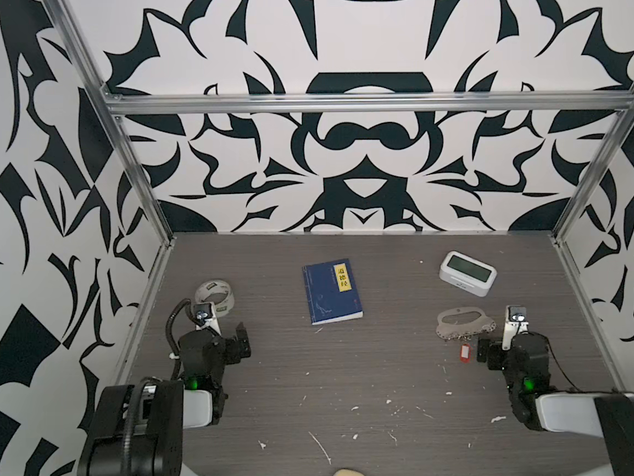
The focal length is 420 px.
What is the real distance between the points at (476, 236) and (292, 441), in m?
0.786
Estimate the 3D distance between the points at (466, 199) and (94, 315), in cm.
99.1
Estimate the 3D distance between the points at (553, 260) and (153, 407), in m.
1.117
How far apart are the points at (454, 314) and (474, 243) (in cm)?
30.4
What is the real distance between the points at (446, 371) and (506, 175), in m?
0.562
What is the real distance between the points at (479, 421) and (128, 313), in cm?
89.5
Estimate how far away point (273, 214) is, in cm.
122.1
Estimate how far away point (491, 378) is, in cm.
94.8
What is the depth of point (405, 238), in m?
1.245
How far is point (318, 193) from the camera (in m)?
1.163
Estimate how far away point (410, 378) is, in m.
0.951
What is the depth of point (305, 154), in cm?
107.3
